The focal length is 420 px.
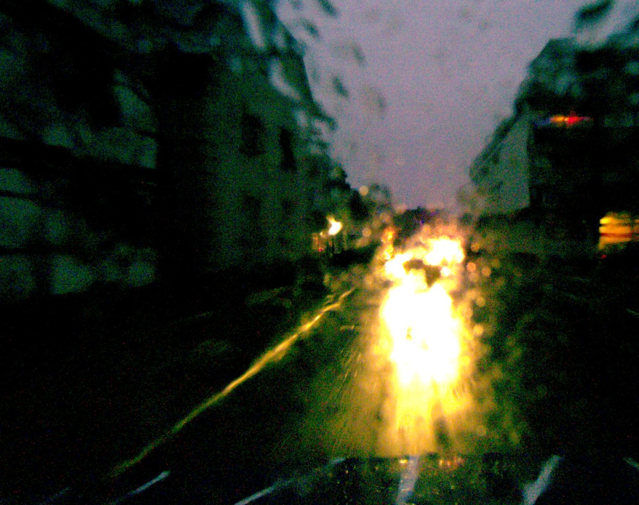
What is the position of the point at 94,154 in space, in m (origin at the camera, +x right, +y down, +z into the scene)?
(-3.77, -1.72, 8.38)

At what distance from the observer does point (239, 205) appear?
12475 mm

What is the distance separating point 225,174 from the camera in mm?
11849

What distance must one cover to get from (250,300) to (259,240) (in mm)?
2629

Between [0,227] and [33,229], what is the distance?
0.42m

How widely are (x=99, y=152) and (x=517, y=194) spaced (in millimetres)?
24161

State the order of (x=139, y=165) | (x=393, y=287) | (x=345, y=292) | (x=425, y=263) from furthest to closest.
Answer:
(x=425, y=263) → (x=393, y=287) → (x=345, y=292) → (x=139, y=165)

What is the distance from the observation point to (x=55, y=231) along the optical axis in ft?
25.7

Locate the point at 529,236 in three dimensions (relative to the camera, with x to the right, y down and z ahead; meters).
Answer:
(13.95, -1.06, 25.62)

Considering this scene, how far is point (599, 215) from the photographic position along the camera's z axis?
21.3 m

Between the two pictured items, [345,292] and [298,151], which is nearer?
[345,292]

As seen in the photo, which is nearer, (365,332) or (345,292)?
(365,332)

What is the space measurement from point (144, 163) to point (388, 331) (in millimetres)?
5954

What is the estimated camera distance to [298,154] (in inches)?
653

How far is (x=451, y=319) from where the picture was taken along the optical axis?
886 cm

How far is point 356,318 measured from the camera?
32.3 ft

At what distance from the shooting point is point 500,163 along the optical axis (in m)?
31.4

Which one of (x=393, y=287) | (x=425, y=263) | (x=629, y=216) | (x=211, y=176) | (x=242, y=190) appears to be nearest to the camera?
(x=211, y=176)

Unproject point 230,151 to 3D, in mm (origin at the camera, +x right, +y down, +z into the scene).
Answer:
(-2250, -2706, 12004)

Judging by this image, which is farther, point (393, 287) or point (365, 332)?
point (393, 287)

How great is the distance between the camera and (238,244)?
12.5 metres

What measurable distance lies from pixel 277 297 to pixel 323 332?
4526 mm

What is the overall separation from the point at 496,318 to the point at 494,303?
258 centimetres
